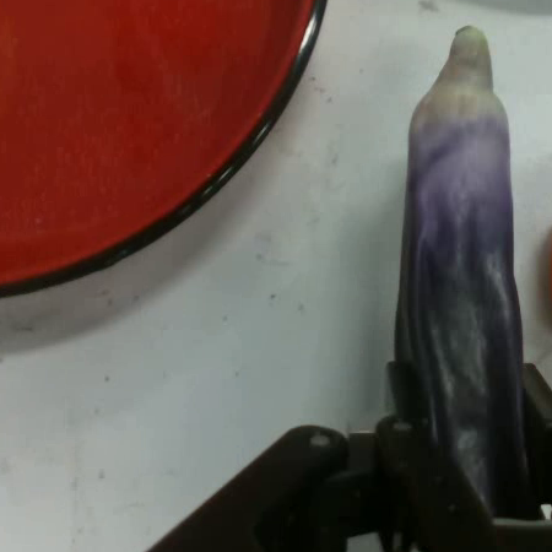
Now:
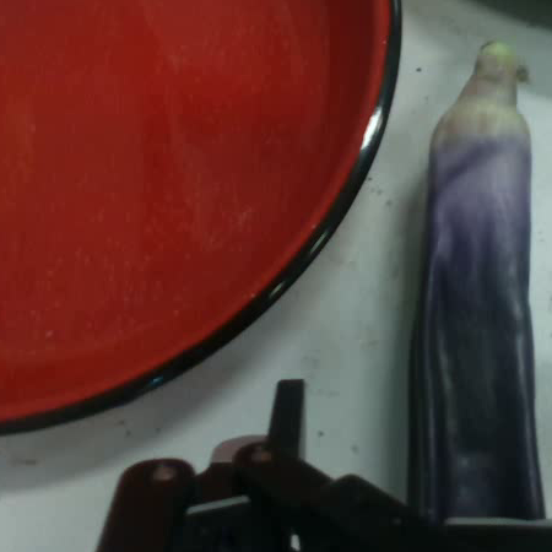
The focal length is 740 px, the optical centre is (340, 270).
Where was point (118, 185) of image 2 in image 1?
[92, 91]
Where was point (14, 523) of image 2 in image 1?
[16, 378]
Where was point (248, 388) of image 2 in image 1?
[211, 261]
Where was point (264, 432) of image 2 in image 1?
[226, 297]
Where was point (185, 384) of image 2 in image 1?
[158, 260]
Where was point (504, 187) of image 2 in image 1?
moved
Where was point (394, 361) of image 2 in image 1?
[335, 234]
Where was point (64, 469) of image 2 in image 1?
[57, 333]
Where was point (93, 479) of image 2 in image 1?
[83, 340]
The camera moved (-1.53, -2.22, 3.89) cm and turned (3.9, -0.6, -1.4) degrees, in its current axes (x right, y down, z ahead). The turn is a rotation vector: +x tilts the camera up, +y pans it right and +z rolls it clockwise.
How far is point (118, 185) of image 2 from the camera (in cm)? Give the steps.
In image 1: (92, 91)
Lens distortion: small
With the camera's turn undone = (92, 91) rotated by (-3.9, 0.6, 1.4) degrees = (108, 138)
Shift in y = 138 − 185 = -47 px
Pixels from centre = 138 − 270 = -132 px
Depth = (focal length × move down − pixels from centre × move ahead) ÷ shift = (740 × (-2.22) − (-132) × 3.89) ÷ (-47) = (-1642.8 − (-513.48)) ÷ (-47) = -1129.32 ÷ (-47) = 24.0 cm
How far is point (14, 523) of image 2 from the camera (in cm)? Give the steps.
In image 1: (16, 378)
Lens distortion: small
With the camera's turn undone = (16, 378) rotated by (-3.9, 0.6, 1.4) degrees = (18, 421)
Shift in y = 421 − 523 = -102 px
Pixels from centre = 421 − 270 = 151 px
Depth = (focal length × move down − pixels from centre × move ahead) ÷ shift = (740 × (-2.22) − 151 × 3.89) ÷ (-102) = (-1642.8 − 587.39) ÷ (-102) = -2230.19 ÷ (-102) = 21.9 cm
